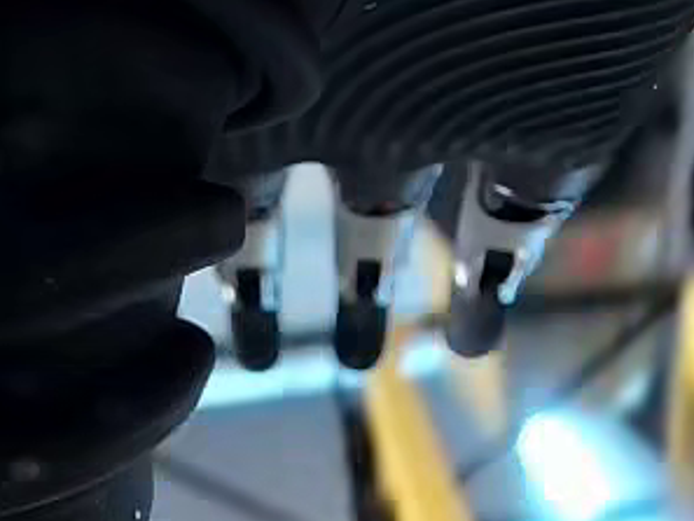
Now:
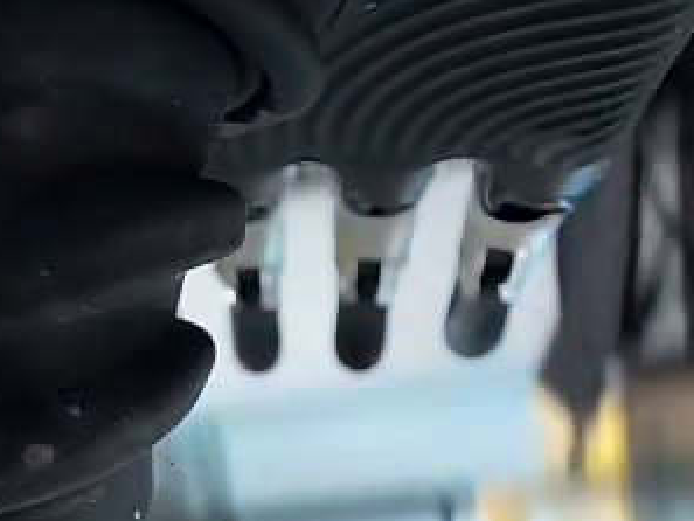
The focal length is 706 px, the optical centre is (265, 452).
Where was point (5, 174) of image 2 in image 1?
on the gripper
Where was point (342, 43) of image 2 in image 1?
on the gripper
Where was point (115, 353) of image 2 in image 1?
on the gripper
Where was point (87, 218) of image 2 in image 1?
on the gripper
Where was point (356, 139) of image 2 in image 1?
on the gripper
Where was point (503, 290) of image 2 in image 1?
on the gripper
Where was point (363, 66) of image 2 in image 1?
on the gripper
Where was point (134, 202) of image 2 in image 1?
on the gripper
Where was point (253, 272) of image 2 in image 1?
on the gripper
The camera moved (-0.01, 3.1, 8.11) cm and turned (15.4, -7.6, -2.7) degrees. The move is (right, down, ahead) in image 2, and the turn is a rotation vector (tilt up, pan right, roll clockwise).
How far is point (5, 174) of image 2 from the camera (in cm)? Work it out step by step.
In image 1: it moves with the camera, so can't triangulate
Depth ~ 5.5 cm
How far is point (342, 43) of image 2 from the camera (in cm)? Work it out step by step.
In image 1: it moves with the camera, so can't triangulate
Depth ~ 8.2 cm
